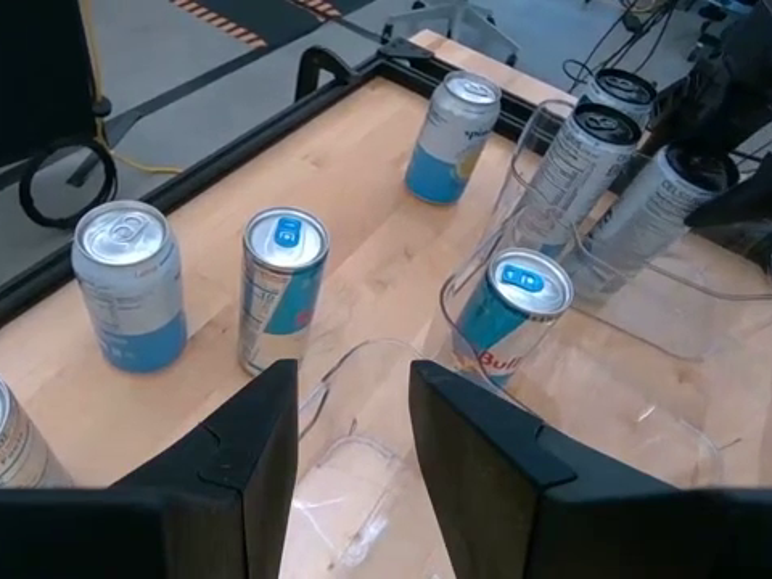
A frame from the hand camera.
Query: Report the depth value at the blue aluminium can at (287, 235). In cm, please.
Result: It's about 31.7 cm away.
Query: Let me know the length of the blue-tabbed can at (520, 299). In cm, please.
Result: 8.9 cm end to end.
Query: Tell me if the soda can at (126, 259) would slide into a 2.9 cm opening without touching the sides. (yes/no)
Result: No.
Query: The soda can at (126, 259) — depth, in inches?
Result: Maybe 12.0 in.
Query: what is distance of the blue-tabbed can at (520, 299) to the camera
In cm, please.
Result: I'd estimate 30.4 cm.
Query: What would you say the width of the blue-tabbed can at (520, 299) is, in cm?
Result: Something like 4.9 cm.
